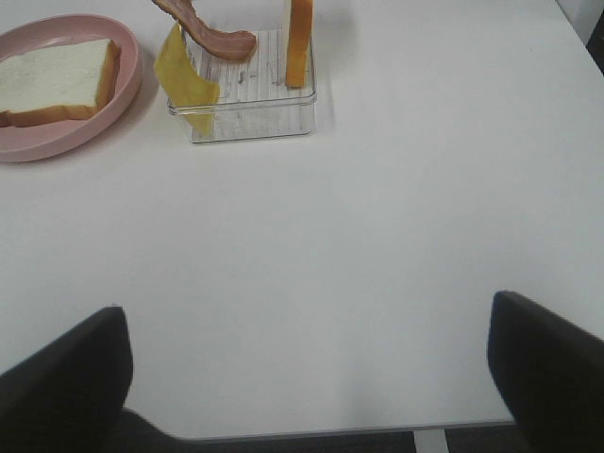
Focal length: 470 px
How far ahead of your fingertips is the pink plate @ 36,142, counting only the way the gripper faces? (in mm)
357
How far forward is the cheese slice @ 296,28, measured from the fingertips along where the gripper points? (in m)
0.360
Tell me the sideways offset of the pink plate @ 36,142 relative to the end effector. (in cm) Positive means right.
-24.9
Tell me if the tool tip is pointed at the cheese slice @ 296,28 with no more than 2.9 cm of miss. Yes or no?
No.
